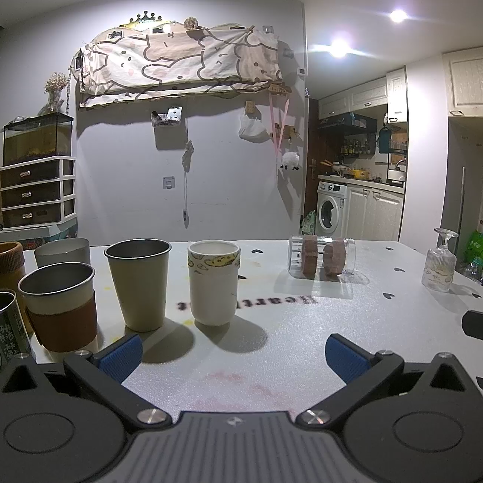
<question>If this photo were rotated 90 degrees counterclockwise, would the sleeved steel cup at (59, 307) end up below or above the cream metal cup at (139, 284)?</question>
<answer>below</answer>
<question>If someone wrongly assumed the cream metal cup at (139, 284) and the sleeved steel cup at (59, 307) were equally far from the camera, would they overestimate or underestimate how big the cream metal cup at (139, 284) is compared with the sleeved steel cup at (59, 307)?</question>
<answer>underestimate</answer>
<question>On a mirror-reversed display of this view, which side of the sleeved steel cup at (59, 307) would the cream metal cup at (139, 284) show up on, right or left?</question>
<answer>left</answer>
